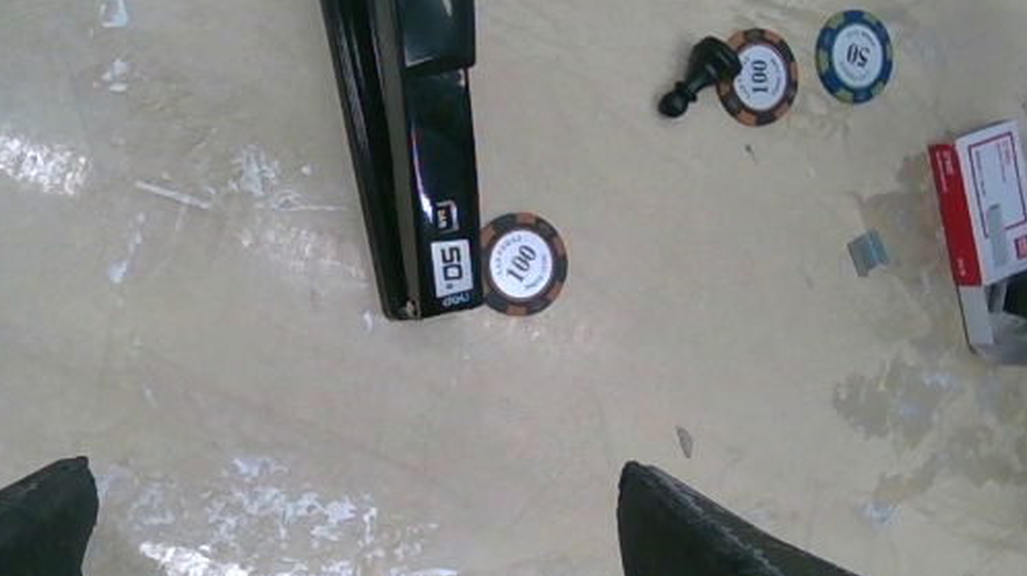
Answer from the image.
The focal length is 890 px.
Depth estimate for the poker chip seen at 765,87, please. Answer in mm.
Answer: Approx. 368 millimetres.
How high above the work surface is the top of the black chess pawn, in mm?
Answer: Approx. 17 millimetres.
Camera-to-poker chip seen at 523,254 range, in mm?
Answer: Approx. 342 millimetres.
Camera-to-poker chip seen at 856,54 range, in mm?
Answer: Approx. 380 millimetres.
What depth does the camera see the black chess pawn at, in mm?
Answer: Approx. 346 millimetres.
